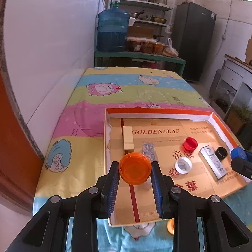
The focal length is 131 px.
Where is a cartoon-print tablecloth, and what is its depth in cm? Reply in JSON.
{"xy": [130, 94], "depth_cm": 40.1}
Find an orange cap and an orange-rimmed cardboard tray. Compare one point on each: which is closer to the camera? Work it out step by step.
Orange cap: pixel (135, 171), depth ~ 11.7 cm
Orange-rimmed cardboard tray: pixel (159, 110), depth ~ 30.4 cm
Depths: 11.7 < 30.4
Closer: orange cap
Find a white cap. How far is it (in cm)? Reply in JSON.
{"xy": [183, 165], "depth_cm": 21.5}
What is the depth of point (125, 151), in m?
0.223
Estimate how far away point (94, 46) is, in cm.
85.4
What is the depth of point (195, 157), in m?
0.246
